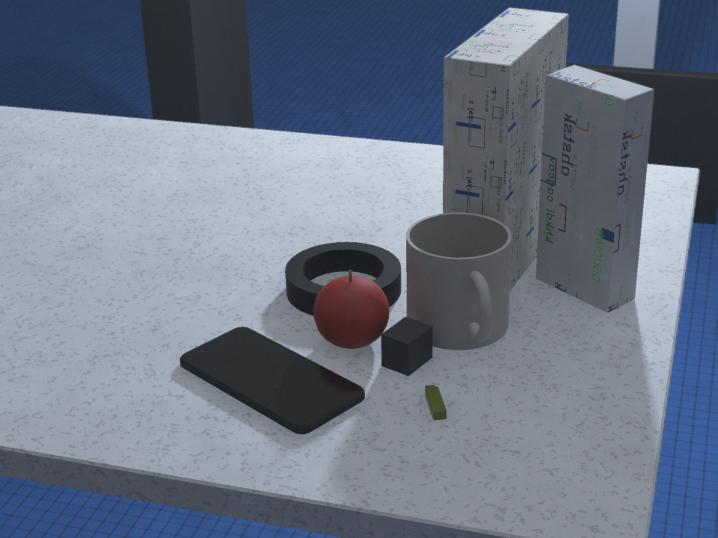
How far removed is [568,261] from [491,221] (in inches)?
3.67

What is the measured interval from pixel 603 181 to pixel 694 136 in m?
2.161

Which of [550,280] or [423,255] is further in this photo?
[550,280]

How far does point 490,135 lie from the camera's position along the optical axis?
105.7cm

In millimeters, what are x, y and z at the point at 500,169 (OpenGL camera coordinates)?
(123, 87, -1067)

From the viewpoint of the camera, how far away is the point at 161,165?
4.698 ft

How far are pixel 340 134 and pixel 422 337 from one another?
284.7 centimetres

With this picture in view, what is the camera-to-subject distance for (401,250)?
122.4cm

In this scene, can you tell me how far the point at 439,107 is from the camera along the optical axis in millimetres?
4016

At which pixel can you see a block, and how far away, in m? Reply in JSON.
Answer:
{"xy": [406, 346], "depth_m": 1.009}

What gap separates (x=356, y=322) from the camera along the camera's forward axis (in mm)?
1027

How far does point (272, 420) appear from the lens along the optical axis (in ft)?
3.173

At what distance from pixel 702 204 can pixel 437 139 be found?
0.906 meters

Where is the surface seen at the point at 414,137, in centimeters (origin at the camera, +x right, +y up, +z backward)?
(17.2, 40.4, -378.5)

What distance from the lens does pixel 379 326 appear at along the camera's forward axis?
1.040 metres

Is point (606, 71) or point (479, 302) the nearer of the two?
point (479, 302)

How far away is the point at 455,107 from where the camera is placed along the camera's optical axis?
1060 mm

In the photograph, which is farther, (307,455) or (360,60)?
(360,60)

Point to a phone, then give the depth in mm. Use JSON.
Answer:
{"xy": [273, 379], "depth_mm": 1006}
